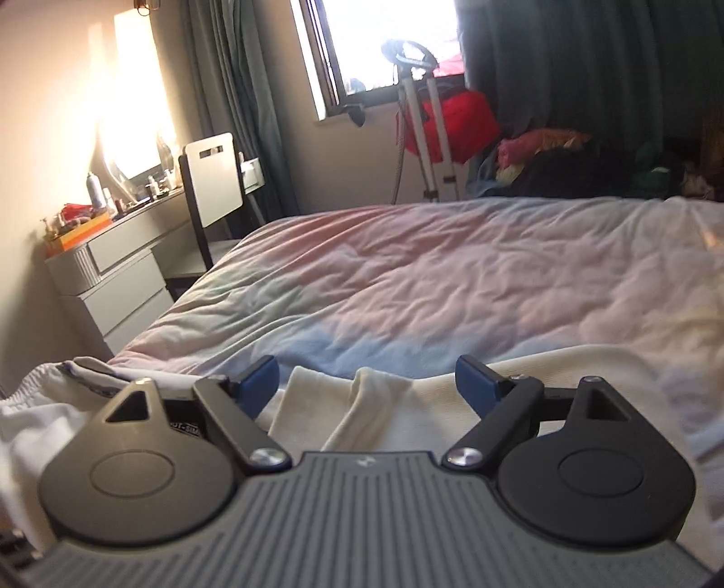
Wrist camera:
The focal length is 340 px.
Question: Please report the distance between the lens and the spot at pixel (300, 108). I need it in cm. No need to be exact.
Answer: 163 centimeters or so.

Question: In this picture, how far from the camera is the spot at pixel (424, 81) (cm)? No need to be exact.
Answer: 107 centimeters, roughly.

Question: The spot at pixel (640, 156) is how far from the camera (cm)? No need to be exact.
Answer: 84 centimeters from the camera.

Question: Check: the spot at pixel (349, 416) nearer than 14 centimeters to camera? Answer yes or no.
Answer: No

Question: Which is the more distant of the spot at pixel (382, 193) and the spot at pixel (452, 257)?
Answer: The spot at pixel (382, 193) sits farther back.

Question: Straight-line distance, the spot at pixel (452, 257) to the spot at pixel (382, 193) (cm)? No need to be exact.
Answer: Just about 133 centimeters.

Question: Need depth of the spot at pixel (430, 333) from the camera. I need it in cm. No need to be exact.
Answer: Approximately 32 centimeters.

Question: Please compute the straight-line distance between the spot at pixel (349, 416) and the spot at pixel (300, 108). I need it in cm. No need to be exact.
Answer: Just about 180 centimeters.

